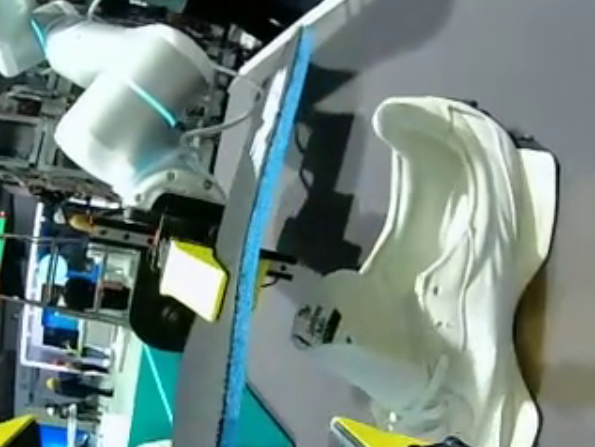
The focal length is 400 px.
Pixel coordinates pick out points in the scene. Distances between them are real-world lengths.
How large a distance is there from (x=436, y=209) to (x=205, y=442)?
212 millimetres

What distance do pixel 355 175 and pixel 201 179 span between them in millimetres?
183

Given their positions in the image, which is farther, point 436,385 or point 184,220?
point 184,220

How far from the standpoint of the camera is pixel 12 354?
5.25 metres

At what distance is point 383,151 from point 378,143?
0.045ft

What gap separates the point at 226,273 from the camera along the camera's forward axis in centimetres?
15.4

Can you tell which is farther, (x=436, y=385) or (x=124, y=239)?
(x=124, y=239)

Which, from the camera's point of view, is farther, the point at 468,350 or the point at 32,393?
the point at 32,393

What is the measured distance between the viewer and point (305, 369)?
17.75 inches

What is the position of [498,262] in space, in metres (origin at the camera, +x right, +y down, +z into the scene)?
(0.110, 0.016, 0.196)

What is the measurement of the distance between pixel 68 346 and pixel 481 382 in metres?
7.15

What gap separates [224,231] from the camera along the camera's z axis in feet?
0.58

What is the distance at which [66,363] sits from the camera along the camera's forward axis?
5699 millimetres

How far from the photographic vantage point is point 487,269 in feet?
0.62

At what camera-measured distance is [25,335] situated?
5385 millimetres

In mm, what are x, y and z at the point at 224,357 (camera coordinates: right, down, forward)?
(-24, 45, 128)

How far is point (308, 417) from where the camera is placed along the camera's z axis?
41.7 cm
